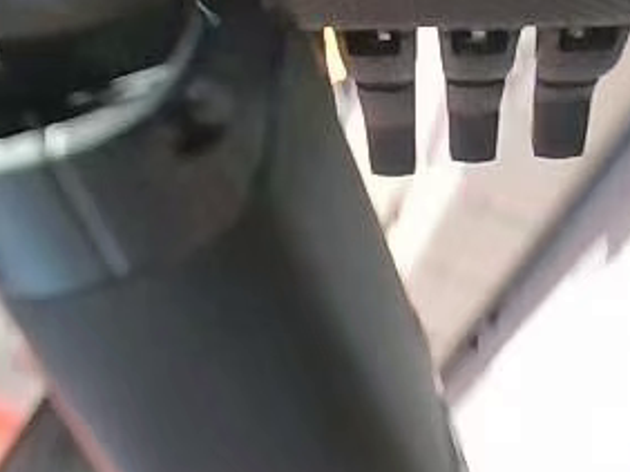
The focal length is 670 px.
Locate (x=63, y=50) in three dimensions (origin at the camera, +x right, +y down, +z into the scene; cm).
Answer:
(-2.0, -1.5, 5.8)

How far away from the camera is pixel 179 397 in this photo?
0.249ft

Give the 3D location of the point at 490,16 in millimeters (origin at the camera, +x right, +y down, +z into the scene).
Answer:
(20, -24, 73)

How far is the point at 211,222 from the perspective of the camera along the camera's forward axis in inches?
2.50

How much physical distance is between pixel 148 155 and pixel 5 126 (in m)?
0.01

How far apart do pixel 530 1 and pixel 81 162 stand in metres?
0.05

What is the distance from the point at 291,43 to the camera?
0.209 feet

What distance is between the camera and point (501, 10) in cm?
7.0

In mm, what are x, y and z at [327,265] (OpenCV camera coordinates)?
(2, 3, 74)

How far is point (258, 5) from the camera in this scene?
6.0 cm

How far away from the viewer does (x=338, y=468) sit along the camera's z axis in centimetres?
8.4

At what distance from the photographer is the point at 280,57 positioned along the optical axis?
6.3 cm

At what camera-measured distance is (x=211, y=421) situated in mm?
78

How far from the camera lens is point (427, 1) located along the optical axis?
0.07 meters
